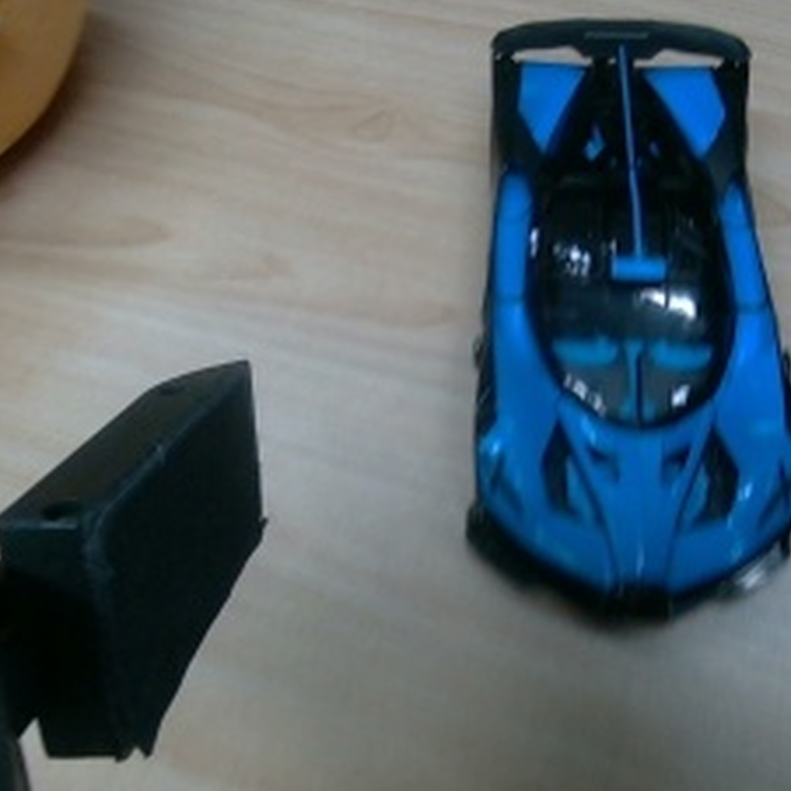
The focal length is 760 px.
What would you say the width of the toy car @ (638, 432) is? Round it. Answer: 6 centimetres
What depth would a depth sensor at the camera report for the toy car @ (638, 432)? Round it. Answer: 15 centimetres
